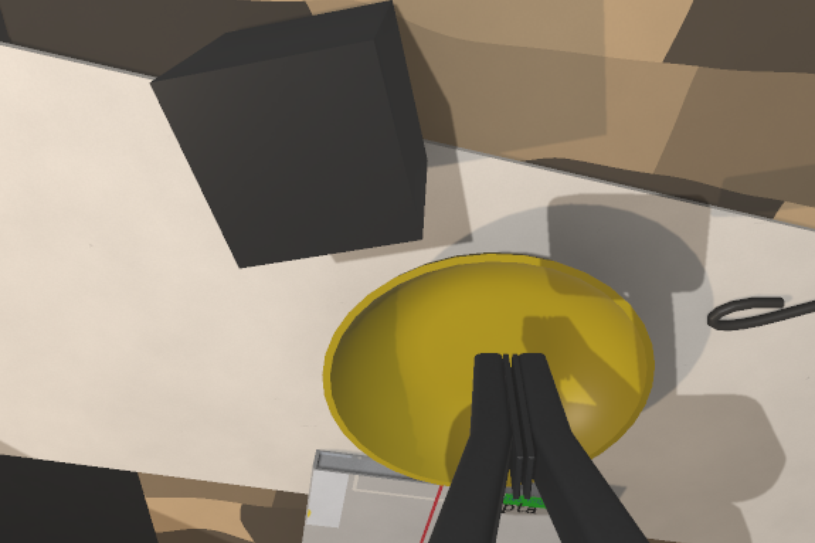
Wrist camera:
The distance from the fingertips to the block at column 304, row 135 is 8 cm.
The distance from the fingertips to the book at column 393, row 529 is 20 cm.
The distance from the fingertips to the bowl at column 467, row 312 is 8 cm.
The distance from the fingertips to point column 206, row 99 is 10 cm.
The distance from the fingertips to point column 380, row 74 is 8 cm.
